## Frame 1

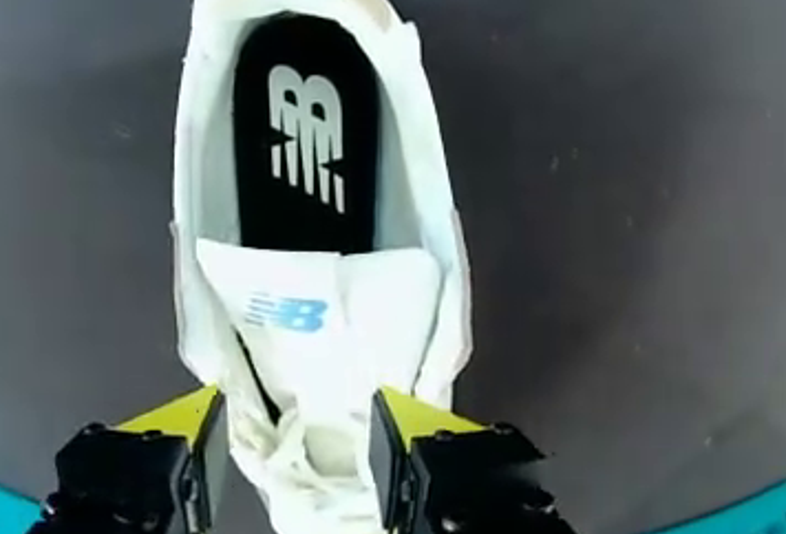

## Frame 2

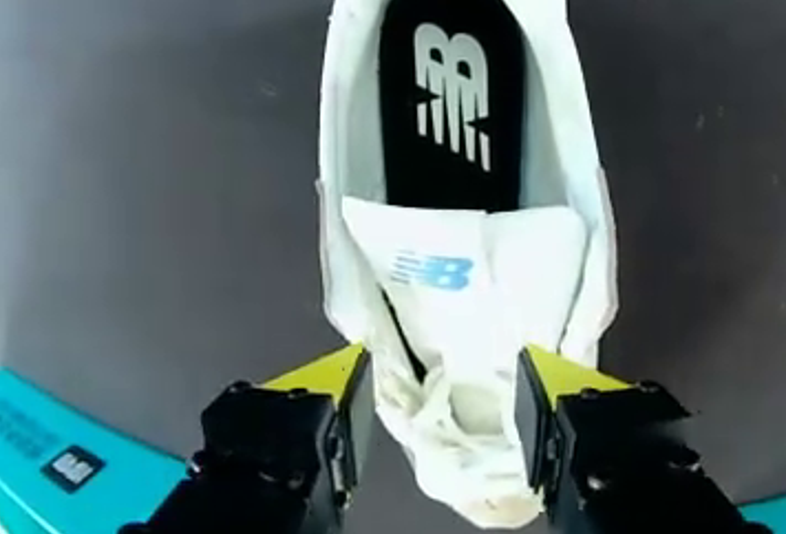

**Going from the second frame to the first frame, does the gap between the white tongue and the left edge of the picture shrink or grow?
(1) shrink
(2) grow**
1

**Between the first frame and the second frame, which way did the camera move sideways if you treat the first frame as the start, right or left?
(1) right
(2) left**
2

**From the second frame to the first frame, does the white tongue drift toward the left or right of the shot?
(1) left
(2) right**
1

